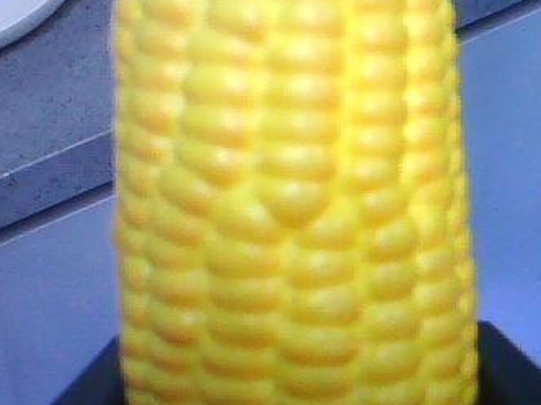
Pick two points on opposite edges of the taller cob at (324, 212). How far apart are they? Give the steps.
Physical size ~ 4.2 cm
Opposite edges: (116, 214), (465, 211)
Apparent size = sqrt((465 - 116)**2 + (214 - 211)**2) = 349 px
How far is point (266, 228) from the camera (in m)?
0.086
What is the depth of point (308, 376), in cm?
8.8
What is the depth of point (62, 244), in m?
0.569
